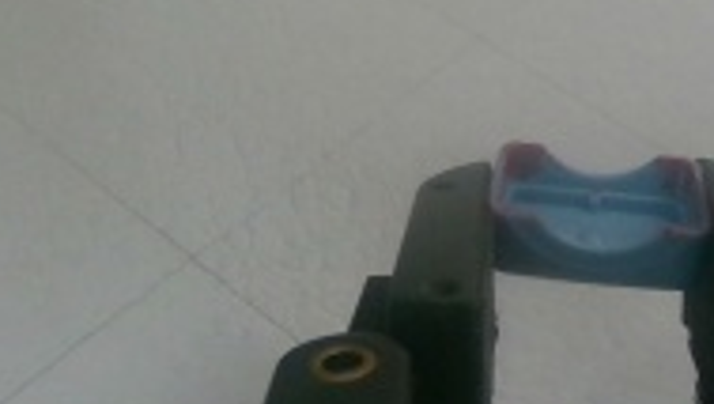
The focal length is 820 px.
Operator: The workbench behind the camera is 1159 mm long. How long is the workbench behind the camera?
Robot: 1159 mm
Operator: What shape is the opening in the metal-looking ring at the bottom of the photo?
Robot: It looks round, appearing as an oval from this angle.
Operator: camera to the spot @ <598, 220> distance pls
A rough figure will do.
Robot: Close to 8 centimeters.
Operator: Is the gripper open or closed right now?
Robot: Partly open
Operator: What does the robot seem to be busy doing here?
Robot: It seems to be holding an object between its jaws above a pale surface.
